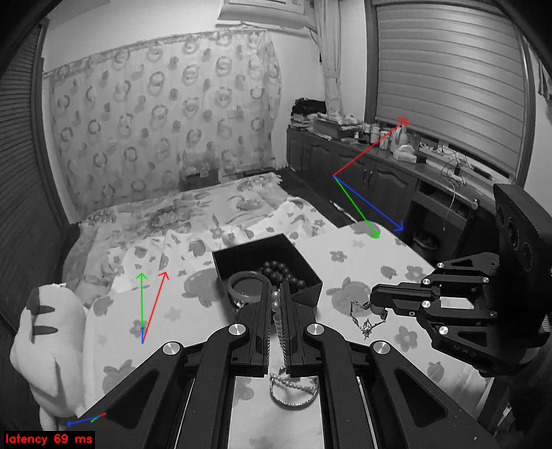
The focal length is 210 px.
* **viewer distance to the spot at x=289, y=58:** 65 in
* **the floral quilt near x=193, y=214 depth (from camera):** 43 in
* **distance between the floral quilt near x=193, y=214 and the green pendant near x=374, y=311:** 43 in
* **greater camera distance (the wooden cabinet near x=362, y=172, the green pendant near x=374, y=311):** the wooden cabinet
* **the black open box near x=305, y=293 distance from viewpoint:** 11 in
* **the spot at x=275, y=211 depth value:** 40 in
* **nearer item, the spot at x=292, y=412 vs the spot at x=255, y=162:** the spot at x=292, y=412
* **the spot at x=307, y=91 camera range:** 77 in
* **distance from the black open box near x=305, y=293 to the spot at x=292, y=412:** 6 in
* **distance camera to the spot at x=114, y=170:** 58 in
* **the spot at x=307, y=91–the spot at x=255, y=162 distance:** 40 in
